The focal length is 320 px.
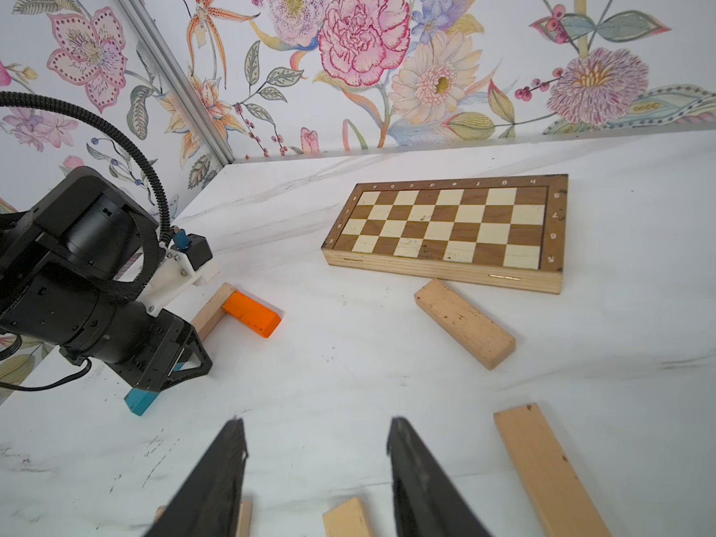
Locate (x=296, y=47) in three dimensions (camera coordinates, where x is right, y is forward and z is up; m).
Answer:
(-0.106, 0.521, 0.348)

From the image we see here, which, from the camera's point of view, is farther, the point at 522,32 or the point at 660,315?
the point at 522,32

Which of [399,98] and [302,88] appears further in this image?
[302,88]

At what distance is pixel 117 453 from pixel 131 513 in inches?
2.89

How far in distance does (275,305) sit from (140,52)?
59.2 cm

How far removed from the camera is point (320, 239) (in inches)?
18.21

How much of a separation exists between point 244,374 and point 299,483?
0.127 metres

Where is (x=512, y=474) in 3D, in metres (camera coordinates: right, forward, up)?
(0.101, 0.239, -0.129)

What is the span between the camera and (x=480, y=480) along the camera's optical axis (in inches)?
9.50

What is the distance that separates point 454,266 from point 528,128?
11.17 inches

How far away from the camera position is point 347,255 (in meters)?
0.389

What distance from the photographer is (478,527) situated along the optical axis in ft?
0.295

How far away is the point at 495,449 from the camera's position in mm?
251

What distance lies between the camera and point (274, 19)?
0.500 m

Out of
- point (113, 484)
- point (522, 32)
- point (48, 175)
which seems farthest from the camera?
point (48, 175)

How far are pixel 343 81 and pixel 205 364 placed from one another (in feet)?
1.519

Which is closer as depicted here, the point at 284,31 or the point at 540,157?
the point at 540,157

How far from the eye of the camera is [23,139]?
466 mm

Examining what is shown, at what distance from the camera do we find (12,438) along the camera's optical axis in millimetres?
392

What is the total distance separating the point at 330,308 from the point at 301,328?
0.131ft

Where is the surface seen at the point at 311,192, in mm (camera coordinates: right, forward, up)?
(-85, 548, 123)

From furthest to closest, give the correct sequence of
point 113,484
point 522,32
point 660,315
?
1. point 522,32
2. point 113,484
3. point 660,315

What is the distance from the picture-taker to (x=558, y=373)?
0.271m
